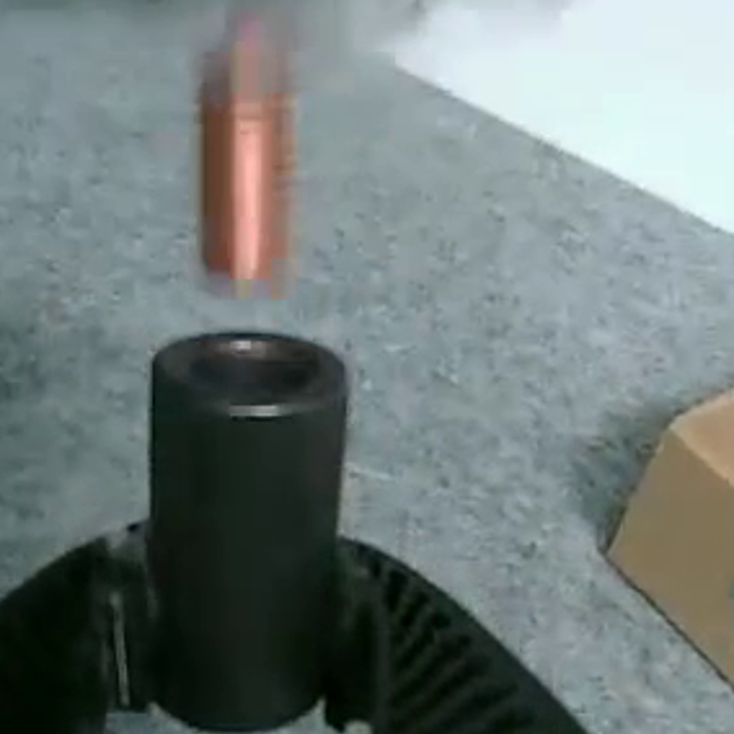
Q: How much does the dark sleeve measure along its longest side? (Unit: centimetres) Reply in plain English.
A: In real life, the dark sleeve is about 4.1 cm long.
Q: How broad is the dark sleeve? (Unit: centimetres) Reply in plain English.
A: A gripper closing on the dark sleeve needs an opening of about 2.0 cm.
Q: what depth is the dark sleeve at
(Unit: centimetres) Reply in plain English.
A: The range from the camera to the dark sleeve is 11.2 cm.
